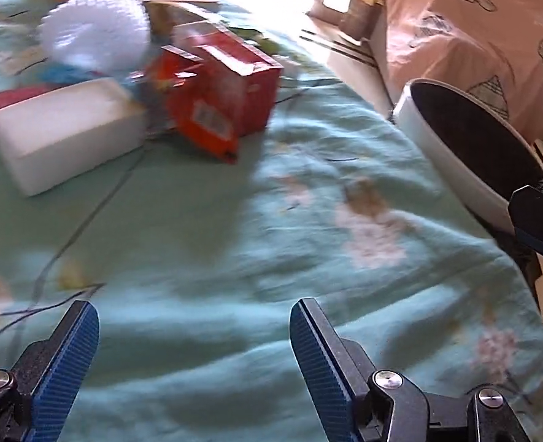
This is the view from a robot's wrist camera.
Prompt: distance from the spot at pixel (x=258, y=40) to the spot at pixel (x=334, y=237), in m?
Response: It comes to 0.21 meters.

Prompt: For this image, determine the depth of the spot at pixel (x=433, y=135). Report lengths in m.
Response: I'd say 0.28 meters.

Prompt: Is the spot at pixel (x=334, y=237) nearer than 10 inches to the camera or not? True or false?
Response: True

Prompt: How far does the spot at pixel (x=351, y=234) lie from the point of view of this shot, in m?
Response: 0.22 meters, roughly.

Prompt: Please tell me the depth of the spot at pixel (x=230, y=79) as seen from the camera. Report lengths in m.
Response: Maybe 0.22 meters.

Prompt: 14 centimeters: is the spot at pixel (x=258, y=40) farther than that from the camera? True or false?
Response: True

